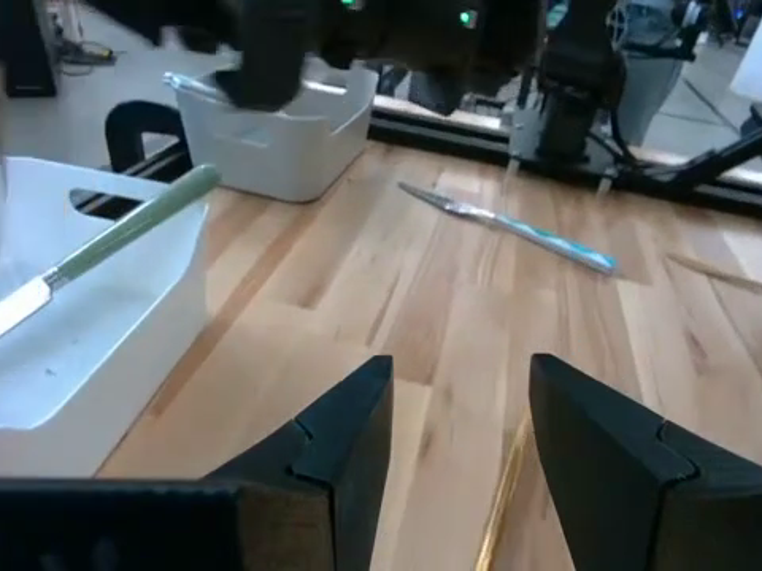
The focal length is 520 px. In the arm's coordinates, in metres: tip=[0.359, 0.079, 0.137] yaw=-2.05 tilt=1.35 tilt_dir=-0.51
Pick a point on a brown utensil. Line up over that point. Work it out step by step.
Brown utensil: at (502, 492)
Spot straight below the gripper: below the image
Gap right in the image: about 0.048 m
Gap up in the image: about 0.080 m
Image right, in the arm's axes = (cos(yaw), sin(yaw)) = (cos(-2.05), sin(-2.05)) = (-0.461, -0.887)
Image up, in the arm's axes = (-sin(yaw), cos(yaw)) = (0.887, -0.461)
Move = gap right * image right + gap up * image up = 0.048 * (-0.461, -0.887) + 0.080 * (0.887, -0.461) = (0.049, -0.079) m
New position = tip + move = (0.359, 0.079) + (0.049, -0.079) = (0.408, 0.000) m
Length of the move = sqrt(0.049^2 + (-0.079)^2) = 0.093 m
Already lined up (within 0.02 m)? 0.093 >= 0.02, so no
